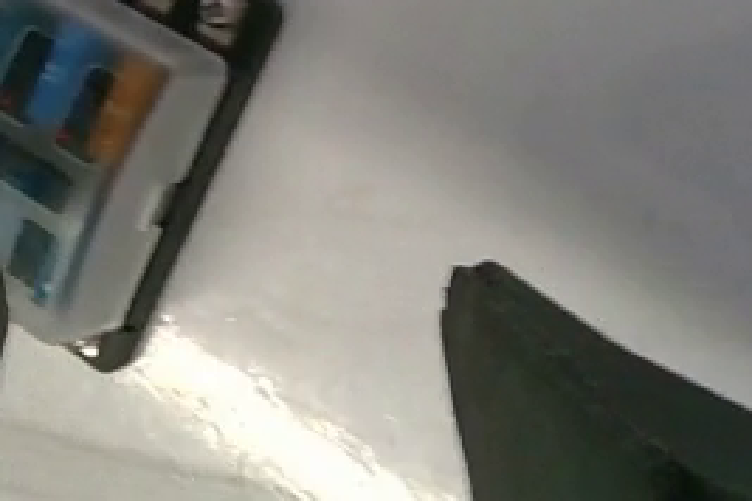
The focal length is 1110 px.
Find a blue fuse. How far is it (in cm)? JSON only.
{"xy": [77, 49], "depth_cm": 20.3}
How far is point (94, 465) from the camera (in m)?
0.24
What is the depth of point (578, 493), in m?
0.10
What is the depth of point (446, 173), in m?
0.20
